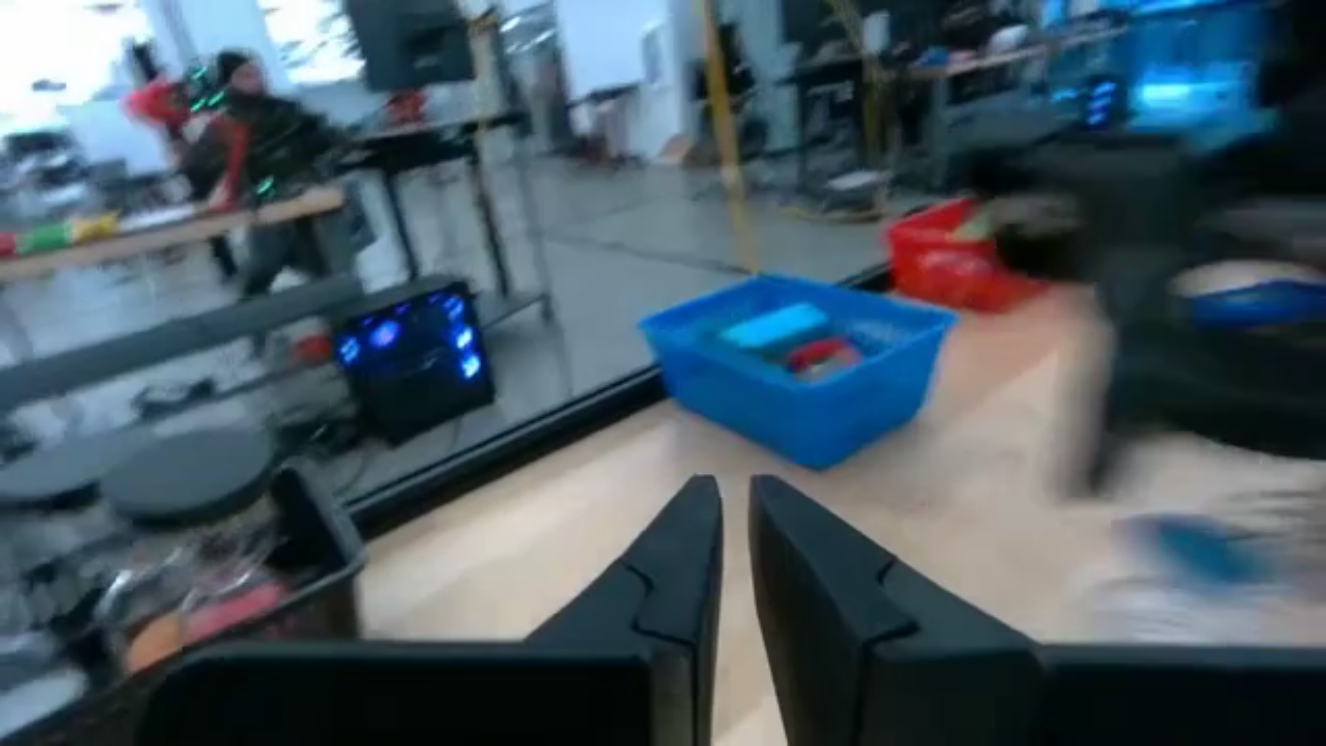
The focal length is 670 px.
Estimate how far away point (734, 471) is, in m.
0.356
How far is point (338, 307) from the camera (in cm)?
239.0
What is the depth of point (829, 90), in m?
3.984
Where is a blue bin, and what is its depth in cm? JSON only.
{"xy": [817, 421], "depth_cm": 32.1}
